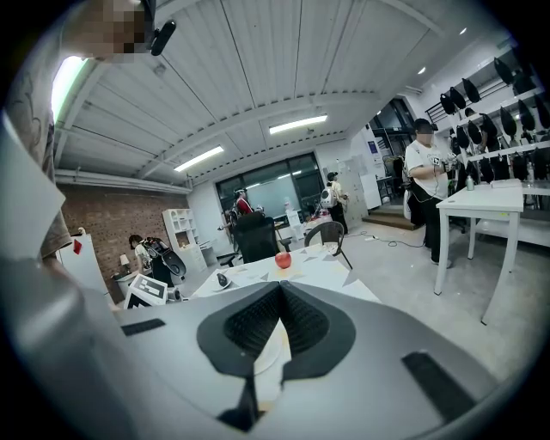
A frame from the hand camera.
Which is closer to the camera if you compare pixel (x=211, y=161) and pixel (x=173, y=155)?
pixel (x=173, y=155)
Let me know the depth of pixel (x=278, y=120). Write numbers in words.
two hundred forty-seven centimetres
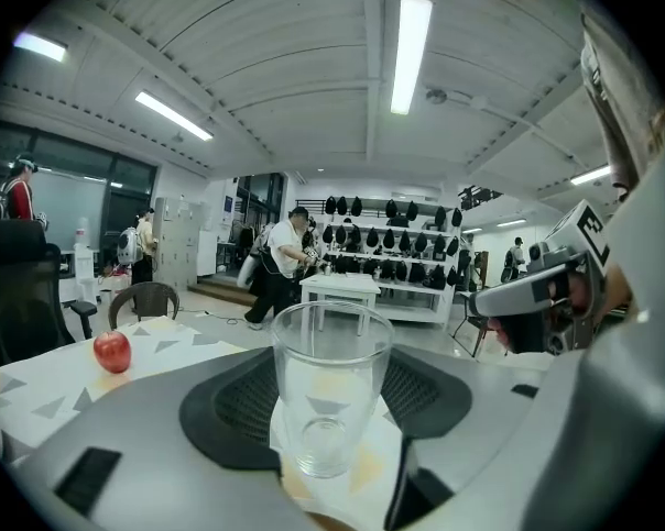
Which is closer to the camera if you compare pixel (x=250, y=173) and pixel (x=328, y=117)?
pixel (x=328, y=117)
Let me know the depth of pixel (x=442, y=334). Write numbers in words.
two hundred five centimetres
